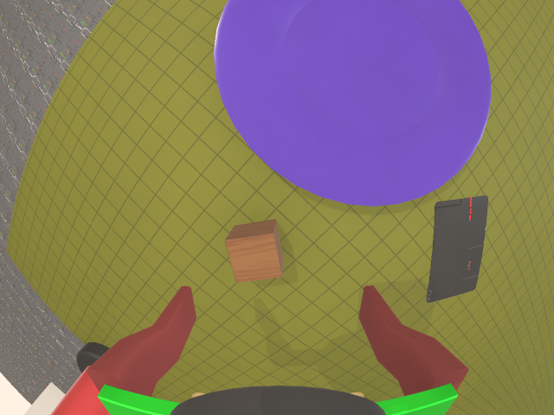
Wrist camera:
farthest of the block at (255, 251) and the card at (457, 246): the card
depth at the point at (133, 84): 5.9 inches
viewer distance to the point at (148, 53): 5.7 inches
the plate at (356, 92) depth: 5.7 inches
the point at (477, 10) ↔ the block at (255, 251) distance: 10.0 inches
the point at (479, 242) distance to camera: 6.5 inches
